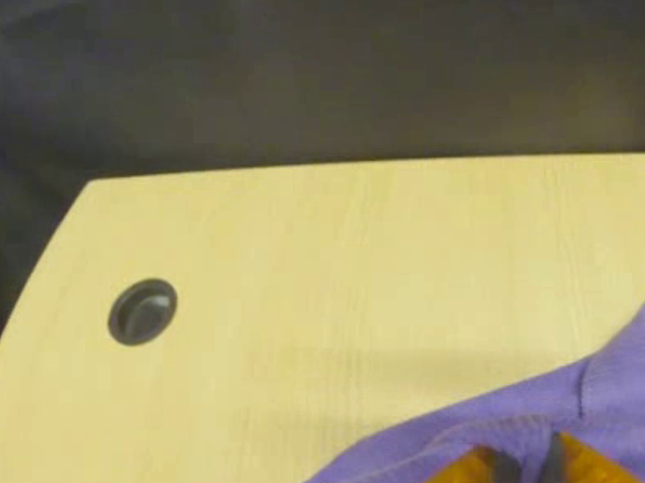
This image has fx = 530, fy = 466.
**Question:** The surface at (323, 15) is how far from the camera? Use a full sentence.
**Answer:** The distance between the lens and the surface at (323, 15) is 12.9 inches.

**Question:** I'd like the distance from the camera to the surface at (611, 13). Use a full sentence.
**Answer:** The surface at (611, 13) has a depth from the camera of 10.6 inches.

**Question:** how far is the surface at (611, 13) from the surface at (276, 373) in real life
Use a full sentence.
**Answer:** The distance separating the surface at (276, 373) and the surface at (611, 13) is roughly 13.2 inches.

